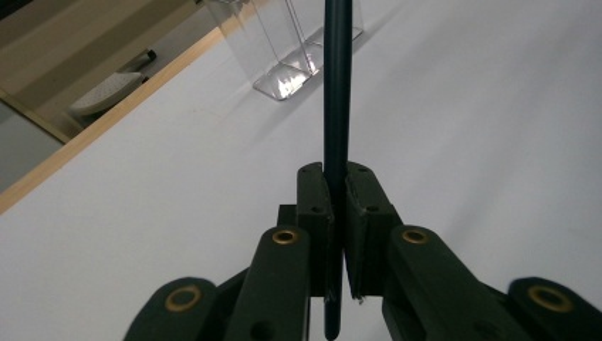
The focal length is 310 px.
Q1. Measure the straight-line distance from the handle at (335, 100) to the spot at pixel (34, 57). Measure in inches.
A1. approx 54.7 in

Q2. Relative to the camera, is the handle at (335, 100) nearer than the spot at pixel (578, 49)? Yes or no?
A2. Yes.

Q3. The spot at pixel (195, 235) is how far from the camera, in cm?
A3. Around 23.6 cm.

